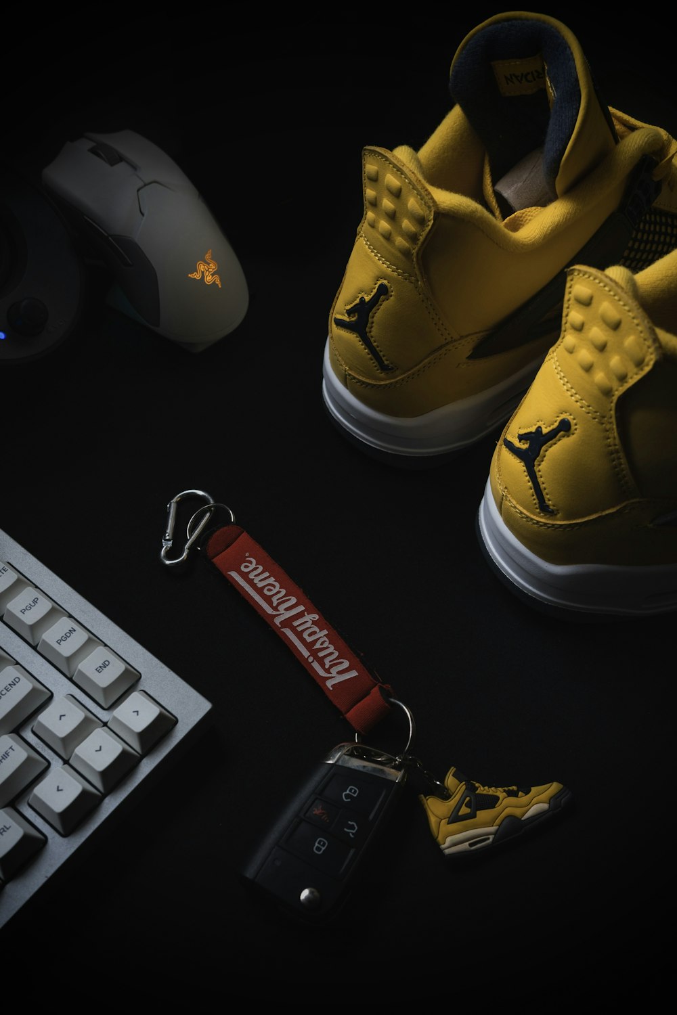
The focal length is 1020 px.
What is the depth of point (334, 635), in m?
0.425
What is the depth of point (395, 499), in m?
0.470
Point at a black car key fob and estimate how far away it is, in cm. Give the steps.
Location: (327, 832)
Edges: (278, 905), (382, 751)
Size in pixels = √((382 − 278)² + (905 − 751)²) = 186 px
True size ≈ 7.0 cm
Distance = focal length × true size / size in pixels = 1020 × 7.0 / 186 = 38.4 cm
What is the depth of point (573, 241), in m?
0.409
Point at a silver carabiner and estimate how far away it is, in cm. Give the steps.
Location: (189, 528)
Edges: (166, 564), (201, 490)
Size in pixels = √((201 − 166)² + (564 − 490)²) = 82 px
True size ≈ 3.7 cm
Distance = focal length × true size / size in pixels = 1020 × 3.7 / 82 = 46.0 cm
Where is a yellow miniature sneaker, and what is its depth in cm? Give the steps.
Location: (488, 812)
Edges: (429, 822), (571, 798)
Size in pixels = √((571 − 429)² + (822 − 798)²) = 144 px
True size ≈ 5.6 cm
Distance = focal length × true size / size in pixels = 1020 × 5.6 / 144 = 39.7 cm
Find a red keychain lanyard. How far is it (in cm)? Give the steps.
Location: (284, 612)
Edges: (177, 497), (382, 718)
Size in pixels = √((382 − 177)² + (718 − 497)²) = 301 px
True size ≈ 12.7 cm
Distance = focal length × true size / size in pixels = 1020 × 12.7 / 301 = 43.0 cm
